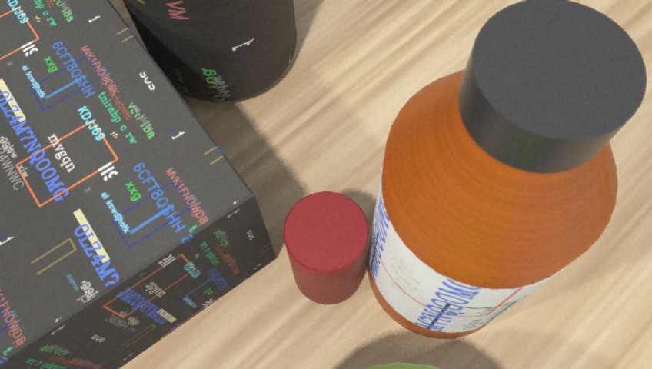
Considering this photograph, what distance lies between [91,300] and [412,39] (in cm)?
18.0

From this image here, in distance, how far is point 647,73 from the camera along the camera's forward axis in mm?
250

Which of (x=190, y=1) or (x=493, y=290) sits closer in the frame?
(x=493, y=290)

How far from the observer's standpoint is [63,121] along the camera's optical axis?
17.1 centimetres

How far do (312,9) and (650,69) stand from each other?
15.5 cm

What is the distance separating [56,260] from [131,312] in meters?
0.029

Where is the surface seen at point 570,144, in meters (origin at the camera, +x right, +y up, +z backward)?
(0.041, 0.007, -0.094)

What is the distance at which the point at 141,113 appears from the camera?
17.1 centimetres

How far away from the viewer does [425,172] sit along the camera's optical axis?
0.122 metres

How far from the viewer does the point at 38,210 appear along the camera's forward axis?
6.26 inches

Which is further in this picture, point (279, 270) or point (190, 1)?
point (279, 270)

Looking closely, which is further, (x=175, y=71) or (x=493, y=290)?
(x=175, y=71)

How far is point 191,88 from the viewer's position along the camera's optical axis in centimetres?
23.4

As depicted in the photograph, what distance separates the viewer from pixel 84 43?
0.599ft

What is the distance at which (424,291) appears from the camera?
15.6cm

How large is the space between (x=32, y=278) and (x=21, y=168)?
0.112 ft

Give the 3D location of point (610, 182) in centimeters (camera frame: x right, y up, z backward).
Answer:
(6.2, 0.0, -12.3)
